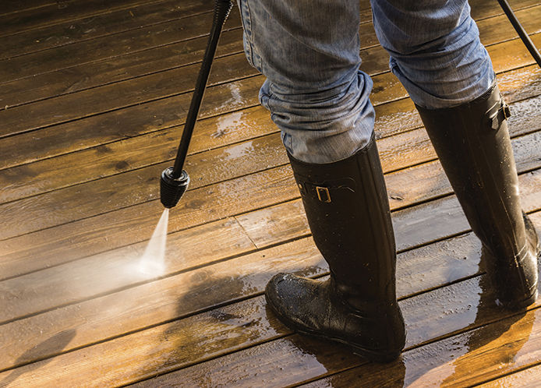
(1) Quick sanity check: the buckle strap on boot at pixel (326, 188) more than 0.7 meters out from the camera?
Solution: yes
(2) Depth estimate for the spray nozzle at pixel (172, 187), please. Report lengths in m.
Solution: roughly 1.91 meters
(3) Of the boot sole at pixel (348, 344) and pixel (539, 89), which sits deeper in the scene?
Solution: pixel (539, 89)
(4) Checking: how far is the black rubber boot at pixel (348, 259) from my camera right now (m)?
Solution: roughly 1.61 meters
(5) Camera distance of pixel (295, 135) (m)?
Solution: roughly 1.50 meters
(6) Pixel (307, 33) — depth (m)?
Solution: roughly 1.38 meters
